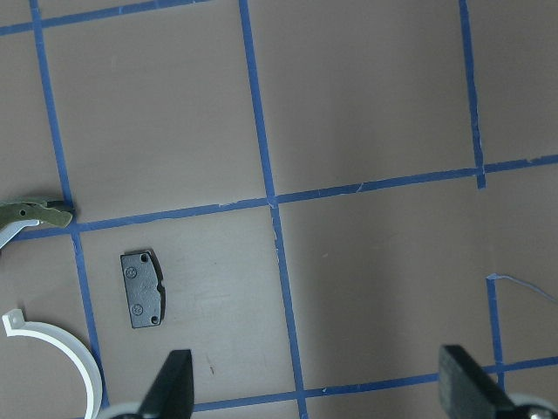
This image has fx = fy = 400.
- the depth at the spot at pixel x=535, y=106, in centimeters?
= 45.9
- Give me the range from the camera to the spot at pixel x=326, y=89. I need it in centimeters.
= 46.2
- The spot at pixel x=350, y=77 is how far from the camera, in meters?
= 0.460
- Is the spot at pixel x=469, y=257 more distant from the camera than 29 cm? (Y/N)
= Y
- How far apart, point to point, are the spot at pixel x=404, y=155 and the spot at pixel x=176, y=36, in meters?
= 0.295
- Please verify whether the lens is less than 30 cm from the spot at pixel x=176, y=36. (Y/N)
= N
